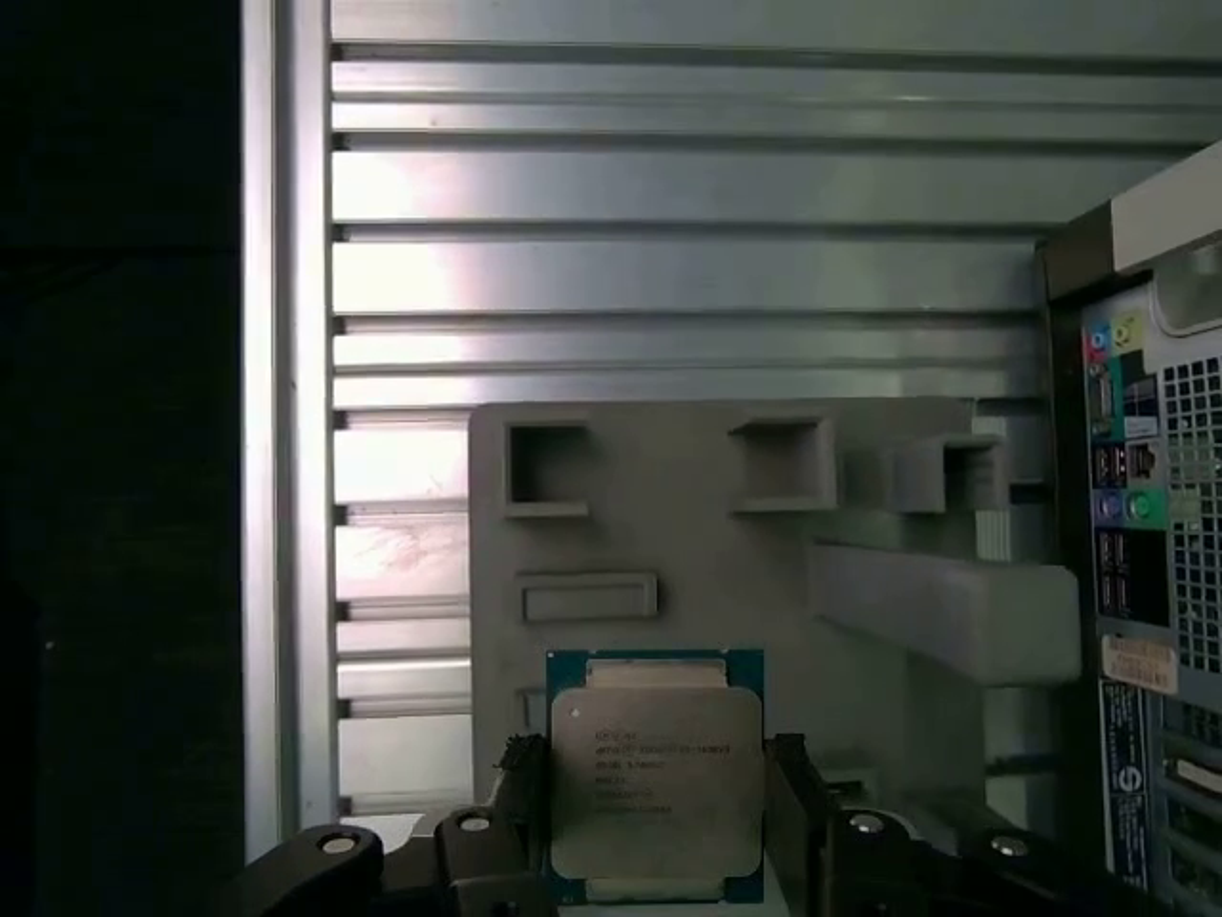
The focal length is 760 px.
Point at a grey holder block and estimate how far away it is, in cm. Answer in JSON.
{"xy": [999, 621], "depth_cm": 18.3}
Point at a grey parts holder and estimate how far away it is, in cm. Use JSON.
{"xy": [659, 524], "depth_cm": 31.8}
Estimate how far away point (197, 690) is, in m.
1.106
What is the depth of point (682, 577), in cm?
31.7
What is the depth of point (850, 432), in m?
0.327
